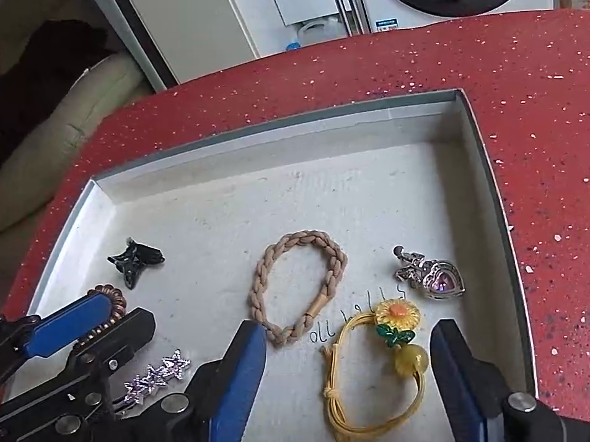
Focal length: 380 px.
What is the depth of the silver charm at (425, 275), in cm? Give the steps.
True size ≈ 3.1 cm
Endpoints: (400, 267), (464, 288)
Apparent size = sqrt((464 - 400)^2 + (288 - 267)^2) = 67 px
Depth = focal length * true size / apparent size = 380 * 3.1 / 67 = 17.6 cm
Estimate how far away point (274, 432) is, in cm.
14.7
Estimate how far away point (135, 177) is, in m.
0.261
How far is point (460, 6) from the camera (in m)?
0.956
